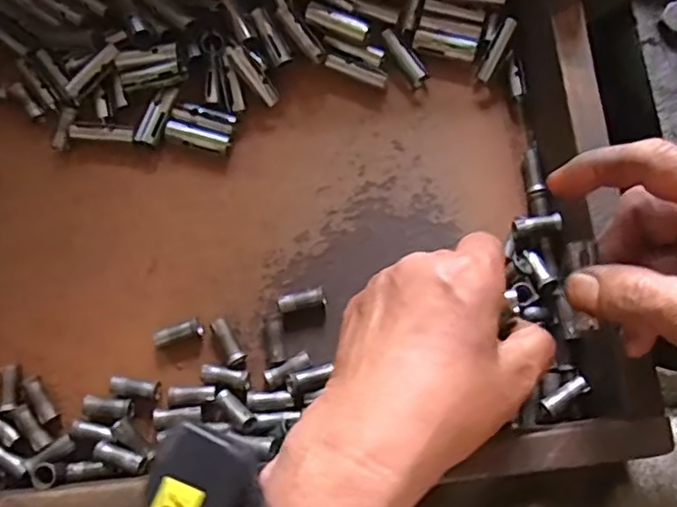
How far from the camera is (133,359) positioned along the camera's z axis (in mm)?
350

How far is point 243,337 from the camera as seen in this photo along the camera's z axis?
1.150 ft

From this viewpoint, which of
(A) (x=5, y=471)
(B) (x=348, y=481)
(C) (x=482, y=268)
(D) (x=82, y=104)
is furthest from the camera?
(D) (x=82, y=104)

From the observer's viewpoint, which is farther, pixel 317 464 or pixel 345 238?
pixel 345 238

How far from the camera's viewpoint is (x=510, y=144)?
0.368 meters

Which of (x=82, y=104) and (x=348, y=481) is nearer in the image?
(x=348, y=481)

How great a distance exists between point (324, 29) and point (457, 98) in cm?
8.7

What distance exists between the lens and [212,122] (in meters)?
0.368

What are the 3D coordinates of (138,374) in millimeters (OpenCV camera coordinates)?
(-106, 64, 345)

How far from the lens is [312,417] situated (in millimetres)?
256

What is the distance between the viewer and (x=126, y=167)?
372mm

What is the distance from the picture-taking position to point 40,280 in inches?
14.28

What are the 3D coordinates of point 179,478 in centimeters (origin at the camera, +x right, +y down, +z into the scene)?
(-5.1, 7.3, 21.1)

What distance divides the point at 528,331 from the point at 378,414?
8.6cm

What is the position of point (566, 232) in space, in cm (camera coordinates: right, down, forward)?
(12.1, -1.1, 34.0)

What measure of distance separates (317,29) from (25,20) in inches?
6.76

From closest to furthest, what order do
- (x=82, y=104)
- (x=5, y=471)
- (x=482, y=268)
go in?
(x=482, y=268), (x=5, y=471), (x=82, y=104)

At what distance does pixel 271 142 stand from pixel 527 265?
0.159m

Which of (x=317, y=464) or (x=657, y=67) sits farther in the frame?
(x=657, y=67)

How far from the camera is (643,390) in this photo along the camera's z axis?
28.6 cm

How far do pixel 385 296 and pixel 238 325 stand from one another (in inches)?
4.28

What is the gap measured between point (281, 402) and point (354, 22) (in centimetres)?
21.3

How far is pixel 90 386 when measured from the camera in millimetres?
344
